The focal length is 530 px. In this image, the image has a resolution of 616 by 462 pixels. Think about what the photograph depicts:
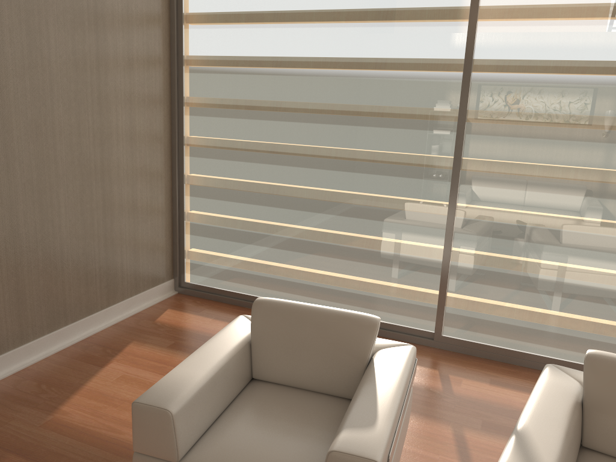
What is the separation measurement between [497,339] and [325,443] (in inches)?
77.5

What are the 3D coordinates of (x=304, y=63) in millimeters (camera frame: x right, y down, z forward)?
(-27, -1165, 3710)

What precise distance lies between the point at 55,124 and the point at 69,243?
2.46ft

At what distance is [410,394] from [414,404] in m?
0.66

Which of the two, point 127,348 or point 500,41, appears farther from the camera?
point 127,348

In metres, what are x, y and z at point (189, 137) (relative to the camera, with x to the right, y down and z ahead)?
(-0.93, -0.74, 4.20)

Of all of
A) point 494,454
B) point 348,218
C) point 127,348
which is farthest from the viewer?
point 348,218

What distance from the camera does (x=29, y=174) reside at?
10.1 ft

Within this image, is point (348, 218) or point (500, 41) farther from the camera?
point (348, 218)

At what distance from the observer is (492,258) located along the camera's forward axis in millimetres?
3441

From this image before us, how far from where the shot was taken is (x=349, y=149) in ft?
12.1

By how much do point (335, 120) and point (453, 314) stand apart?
155 centimetres

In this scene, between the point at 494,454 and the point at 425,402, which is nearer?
the point at 494,454

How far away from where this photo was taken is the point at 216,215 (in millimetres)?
4242

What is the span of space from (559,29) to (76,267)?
3301 millimetres

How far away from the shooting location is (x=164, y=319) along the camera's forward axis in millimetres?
3963

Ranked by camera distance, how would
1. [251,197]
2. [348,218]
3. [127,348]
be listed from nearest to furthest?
[127,348] → [348,218] → [251,197]

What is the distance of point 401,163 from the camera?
358 centimetres

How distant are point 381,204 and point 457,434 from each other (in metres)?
1.57

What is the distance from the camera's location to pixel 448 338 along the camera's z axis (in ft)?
12.0

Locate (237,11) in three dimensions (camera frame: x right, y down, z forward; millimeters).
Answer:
(-507, -1578, 3829)

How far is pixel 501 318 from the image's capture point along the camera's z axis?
138 inches

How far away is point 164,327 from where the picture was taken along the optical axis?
3.83 m
